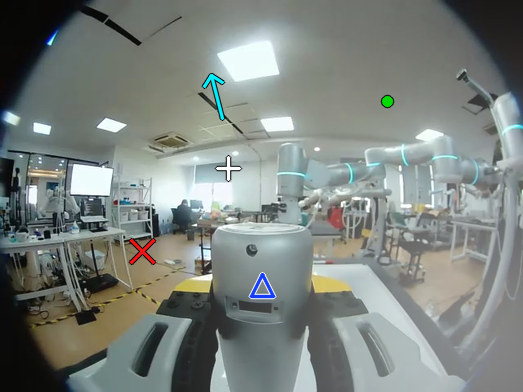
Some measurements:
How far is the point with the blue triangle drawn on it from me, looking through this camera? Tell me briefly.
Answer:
I'd estimate 0.07 meters.
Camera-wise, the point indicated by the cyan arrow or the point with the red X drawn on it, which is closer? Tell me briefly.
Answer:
The point indicated by the cyan arrow is closer to the camera.
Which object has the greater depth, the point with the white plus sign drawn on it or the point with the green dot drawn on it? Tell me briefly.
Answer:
It would be the point with the white plus sign drawn on it.
